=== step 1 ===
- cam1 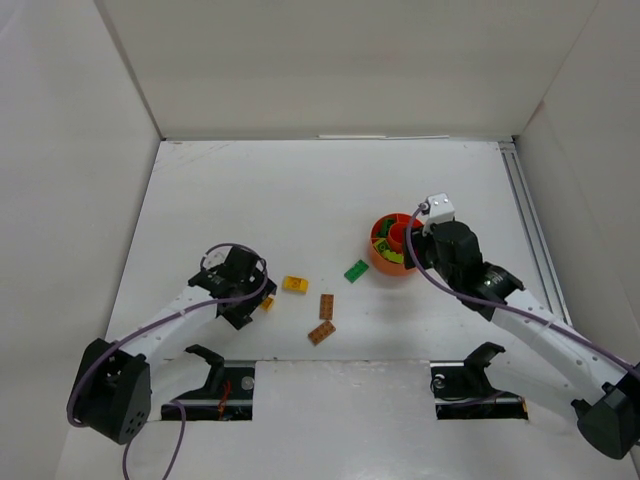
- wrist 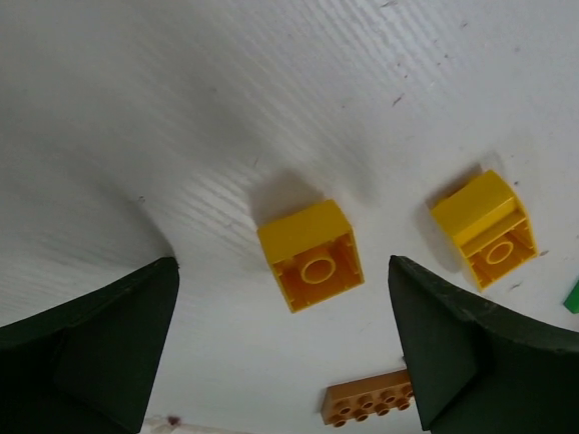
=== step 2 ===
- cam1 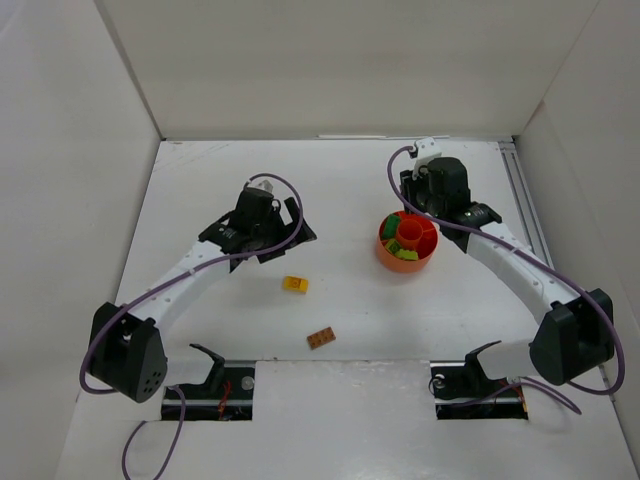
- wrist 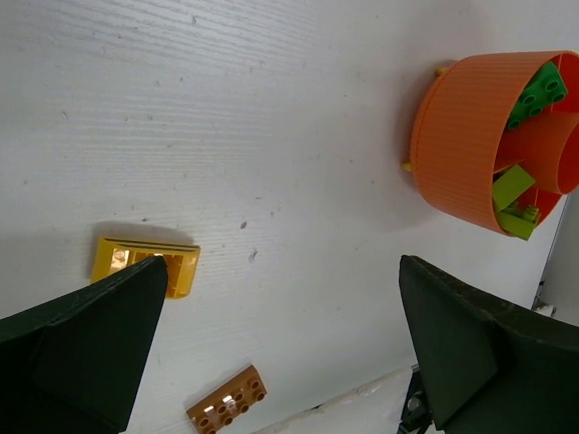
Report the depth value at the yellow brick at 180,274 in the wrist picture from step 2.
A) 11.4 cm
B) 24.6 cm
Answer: B
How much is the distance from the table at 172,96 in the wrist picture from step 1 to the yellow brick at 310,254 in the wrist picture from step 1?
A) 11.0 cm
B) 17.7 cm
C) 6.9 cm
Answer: C
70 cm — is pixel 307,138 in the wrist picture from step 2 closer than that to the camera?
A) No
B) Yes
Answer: B
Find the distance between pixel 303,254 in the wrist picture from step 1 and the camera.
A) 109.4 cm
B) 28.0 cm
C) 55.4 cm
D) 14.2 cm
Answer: D
